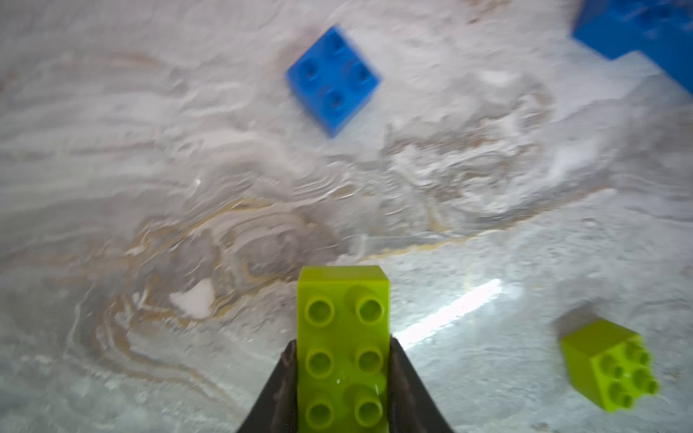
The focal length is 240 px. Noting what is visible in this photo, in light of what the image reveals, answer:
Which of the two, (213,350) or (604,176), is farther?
(604,176)

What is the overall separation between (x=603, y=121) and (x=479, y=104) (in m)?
0.082

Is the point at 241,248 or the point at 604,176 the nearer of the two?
the point at 241,248

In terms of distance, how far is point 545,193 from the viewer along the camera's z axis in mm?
145

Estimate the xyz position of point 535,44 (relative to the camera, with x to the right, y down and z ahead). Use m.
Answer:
(0.111, -0.091, 0.141)

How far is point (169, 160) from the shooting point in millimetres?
122

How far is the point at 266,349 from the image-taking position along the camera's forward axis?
13.0 cm

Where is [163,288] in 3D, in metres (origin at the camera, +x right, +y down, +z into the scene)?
(-0.092, 0.036, 0.124)

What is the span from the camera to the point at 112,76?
11.8cm

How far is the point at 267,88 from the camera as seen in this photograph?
12.6 centimetres

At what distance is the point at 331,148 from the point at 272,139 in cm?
3.1

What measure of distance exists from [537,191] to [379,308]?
128mm

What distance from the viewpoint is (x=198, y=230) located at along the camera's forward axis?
0.125m

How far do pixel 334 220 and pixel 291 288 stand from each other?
0.041 meters

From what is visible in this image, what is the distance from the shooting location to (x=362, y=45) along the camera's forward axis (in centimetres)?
13.1

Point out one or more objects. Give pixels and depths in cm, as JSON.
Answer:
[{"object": "long lime green lego brick", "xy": [342, 322], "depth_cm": 8.1}, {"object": "blue brick", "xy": [333, 78], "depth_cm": 11.2}]

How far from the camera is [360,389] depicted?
0.081 m
